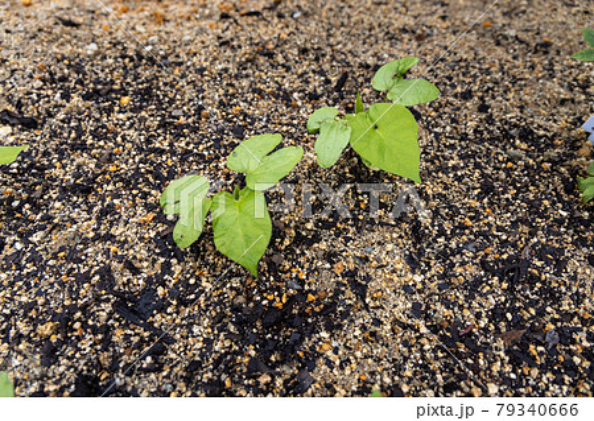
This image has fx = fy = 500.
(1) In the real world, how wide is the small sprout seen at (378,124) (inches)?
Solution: 2.9 in
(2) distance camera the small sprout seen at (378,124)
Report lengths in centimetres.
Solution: 26.6 cm
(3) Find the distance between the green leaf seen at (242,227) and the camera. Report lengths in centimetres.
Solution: 24.0 cm
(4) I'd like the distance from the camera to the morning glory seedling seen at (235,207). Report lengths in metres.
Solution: 0.247 m
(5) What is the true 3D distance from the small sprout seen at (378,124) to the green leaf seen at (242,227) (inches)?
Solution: 3.6 in
